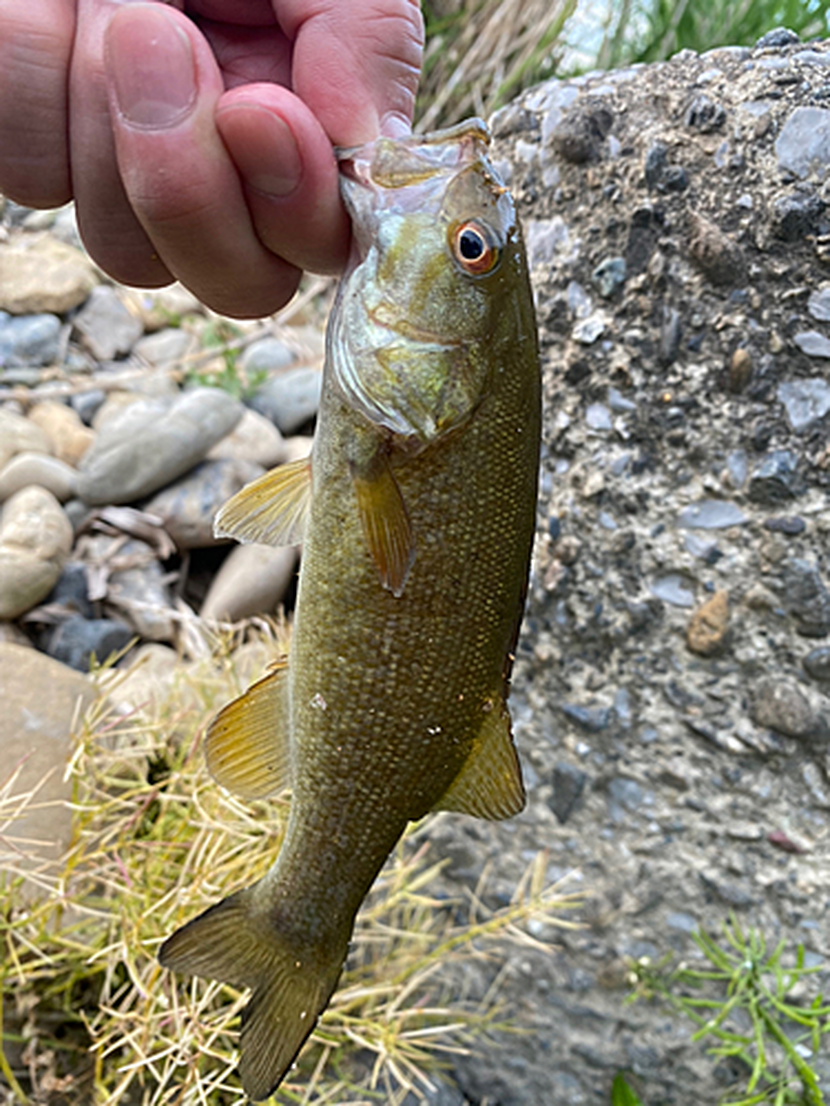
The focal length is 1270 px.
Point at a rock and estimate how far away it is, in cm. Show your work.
Position in the image: (153, 445)
Edge pixels: (78, 492), (233, 399)
Size in pixels = sqrt((233 - 78)^2 + (492 - 399)^2) = 181 px
Physical size: about 8.5 cm
Depth = focal length * physical size / size in pixels = 1270 * 8.5 / 181 = 59.6 cm
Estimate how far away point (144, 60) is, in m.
0.213
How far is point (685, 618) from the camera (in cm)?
36.6
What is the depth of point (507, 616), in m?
0.251
